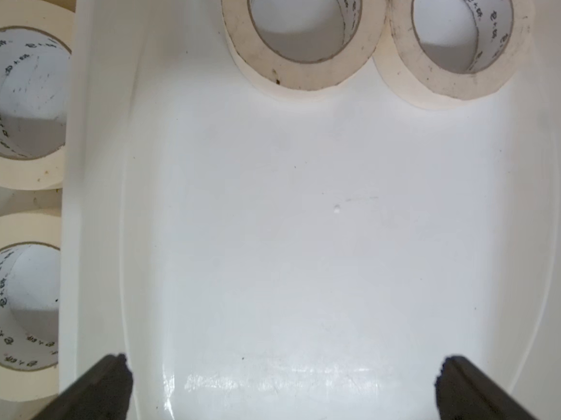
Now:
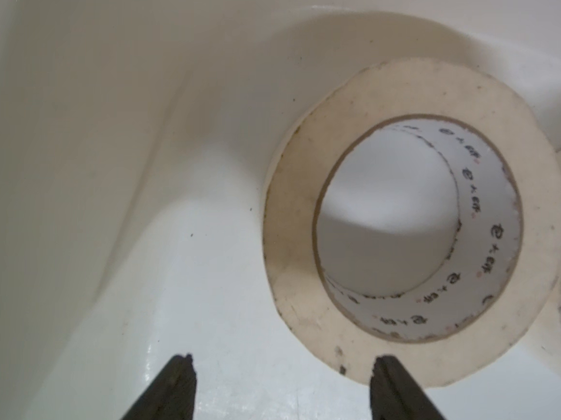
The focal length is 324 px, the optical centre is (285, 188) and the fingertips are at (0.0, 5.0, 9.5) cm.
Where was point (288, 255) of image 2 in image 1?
[237, 21]
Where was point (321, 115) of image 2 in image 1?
out of view
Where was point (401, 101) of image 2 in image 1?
out of view
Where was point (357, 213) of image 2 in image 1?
[281, 28]
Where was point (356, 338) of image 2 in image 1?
[282, 63]
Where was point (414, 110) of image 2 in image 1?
out of view
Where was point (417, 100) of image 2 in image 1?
out of view
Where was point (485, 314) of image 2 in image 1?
[350, 42]
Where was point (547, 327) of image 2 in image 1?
[391, 52]
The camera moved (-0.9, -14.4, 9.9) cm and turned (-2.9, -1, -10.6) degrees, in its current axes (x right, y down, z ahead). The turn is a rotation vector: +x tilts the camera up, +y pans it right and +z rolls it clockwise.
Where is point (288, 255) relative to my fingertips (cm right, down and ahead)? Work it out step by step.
In image 1: (237, 21)
Lens distortion: small, but non-square pixels can throw off triangulation
Depth ~ 11.6 cm
Right of the camera ~ 0.1 cm
Down from the camera ~ 2.2 cm
From the fingertips = (right, down, depth) - fingertips = (0.1, 2.2, 11.6) - (0.0, 5.0, 9.5) = (0.1, -2.8, 2.1) cm
Between the fingers? no
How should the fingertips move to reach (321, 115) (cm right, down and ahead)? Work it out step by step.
In image 1: out of view, so can't triangulate
Depth ~ 11.2 cm
Right of the camera = (x - centre x) * depth / focal length = (321 - 285) * 11.2 / 324 = 1.2 cm
Down from the camera = (y - centre y) * depth / focal length = (115 - 188) * 11.2 / 324 = -2.5 cm
From the fingertips = (right, down, depth) - fingertips = (1.2, -2.5, 11.2) - (0.0, 5.0, 9.5) = (1.2, -7.5, 1.7) cm
Between the fingers? no
